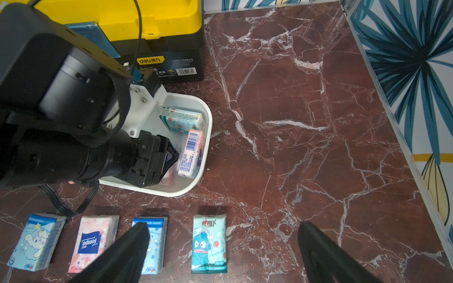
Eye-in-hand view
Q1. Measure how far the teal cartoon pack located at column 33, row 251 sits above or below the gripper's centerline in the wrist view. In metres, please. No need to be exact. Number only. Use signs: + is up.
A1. -0.18

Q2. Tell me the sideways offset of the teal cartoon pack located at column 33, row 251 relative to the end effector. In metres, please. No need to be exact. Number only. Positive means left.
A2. 0.31

